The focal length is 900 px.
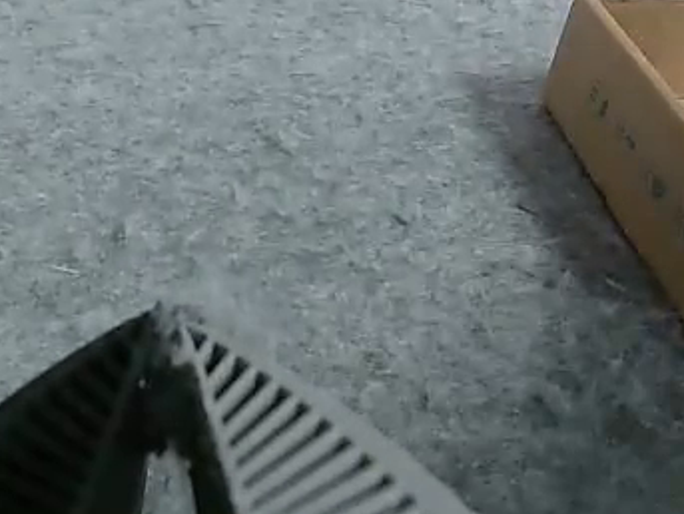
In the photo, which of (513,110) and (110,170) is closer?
(110,170)

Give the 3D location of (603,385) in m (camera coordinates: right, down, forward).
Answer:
(0.074, 0.036, 0.276)

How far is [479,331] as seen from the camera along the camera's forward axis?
28.5 centimetres

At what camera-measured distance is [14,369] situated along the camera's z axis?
246 mm

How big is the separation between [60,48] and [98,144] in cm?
7.3

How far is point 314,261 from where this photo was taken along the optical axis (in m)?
0.296

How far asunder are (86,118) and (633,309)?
0.205 m

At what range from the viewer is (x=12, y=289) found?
0.878 ft

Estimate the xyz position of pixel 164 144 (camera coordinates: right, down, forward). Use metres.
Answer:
(-0.066, -0.042, 0.332)

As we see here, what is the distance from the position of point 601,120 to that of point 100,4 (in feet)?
0.735

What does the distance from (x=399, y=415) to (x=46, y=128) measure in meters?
0.173

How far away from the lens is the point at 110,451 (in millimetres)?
102

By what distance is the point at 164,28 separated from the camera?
0.394 metres

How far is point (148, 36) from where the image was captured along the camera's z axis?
38.8 cm

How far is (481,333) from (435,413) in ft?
0.120

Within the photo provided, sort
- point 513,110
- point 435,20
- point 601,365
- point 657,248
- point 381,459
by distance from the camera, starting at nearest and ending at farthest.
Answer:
1. point 381,459
2. point 601,365
3. point 657,248
4. point 513,110
5. point 435,20

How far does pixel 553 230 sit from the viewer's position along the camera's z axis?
1.074ft

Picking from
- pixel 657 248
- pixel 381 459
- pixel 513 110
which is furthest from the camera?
pixel 513 110

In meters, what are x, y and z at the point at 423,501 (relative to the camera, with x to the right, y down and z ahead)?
(0.008, 0.024, 0.094)

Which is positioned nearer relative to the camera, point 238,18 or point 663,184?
point 663,184

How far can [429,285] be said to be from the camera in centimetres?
29.7

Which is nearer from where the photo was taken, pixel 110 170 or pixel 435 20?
pixel 110 170

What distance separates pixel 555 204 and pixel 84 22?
216 mm
